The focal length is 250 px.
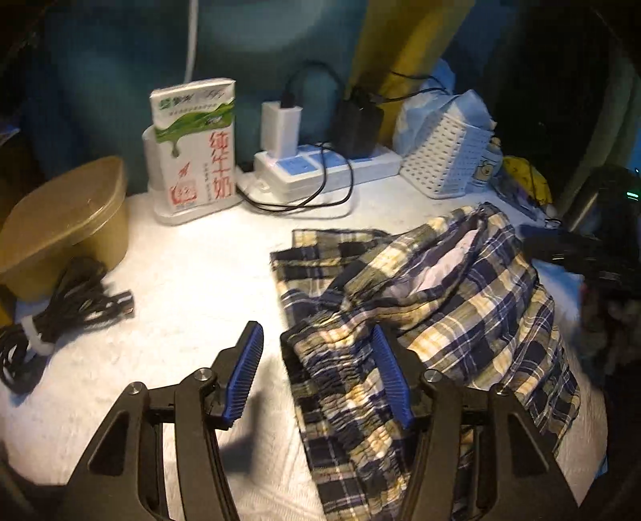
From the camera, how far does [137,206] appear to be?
0.193 m

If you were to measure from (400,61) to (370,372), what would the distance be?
30.6 cm

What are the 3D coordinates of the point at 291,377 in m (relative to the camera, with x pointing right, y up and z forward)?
(-0.015, -0.059, 0.122)

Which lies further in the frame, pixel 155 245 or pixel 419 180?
pixel 419 180

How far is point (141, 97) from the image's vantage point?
134 mm

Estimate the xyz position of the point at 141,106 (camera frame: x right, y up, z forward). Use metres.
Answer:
(-0.157, 0.141, 0.141)

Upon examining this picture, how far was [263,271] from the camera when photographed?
0.567ft

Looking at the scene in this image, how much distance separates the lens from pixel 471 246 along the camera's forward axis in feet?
0.448

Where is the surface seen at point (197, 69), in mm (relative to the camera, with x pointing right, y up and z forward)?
(-104, 168, 142)

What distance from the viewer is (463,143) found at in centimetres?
22.2

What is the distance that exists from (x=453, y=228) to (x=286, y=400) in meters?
0.141

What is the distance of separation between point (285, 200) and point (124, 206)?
146 millimetres

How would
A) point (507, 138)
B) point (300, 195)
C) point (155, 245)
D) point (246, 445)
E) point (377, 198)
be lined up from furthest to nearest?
point (507, 138)
point (377, 198)
point (300, 195)
point (155, 245)
point (246, 445)

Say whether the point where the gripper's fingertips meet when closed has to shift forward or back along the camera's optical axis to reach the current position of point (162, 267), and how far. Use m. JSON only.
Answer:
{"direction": "forward", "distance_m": 0.027}

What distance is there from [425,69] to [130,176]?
14.11 inches

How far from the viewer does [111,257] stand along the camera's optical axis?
13.8 cm

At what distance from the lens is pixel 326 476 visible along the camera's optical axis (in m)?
0.089

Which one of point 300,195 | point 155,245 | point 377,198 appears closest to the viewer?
point 155,245

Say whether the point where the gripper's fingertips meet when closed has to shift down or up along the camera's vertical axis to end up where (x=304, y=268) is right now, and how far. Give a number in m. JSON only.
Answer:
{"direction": "up", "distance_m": 0.033}

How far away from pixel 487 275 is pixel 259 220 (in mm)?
181

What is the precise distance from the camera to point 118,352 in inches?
4.34

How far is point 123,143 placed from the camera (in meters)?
0.157

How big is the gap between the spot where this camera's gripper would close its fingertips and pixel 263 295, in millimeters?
49

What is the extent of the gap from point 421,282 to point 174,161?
0.606 feet

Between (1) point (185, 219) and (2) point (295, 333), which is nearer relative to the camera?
(2) point (295, 333)

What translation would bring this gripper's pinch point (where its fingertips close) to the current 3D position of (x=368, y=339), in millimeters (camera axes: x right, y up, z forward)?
(22, 2, -26)

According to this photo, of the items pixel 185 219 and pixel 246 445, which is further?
pixel 185 219
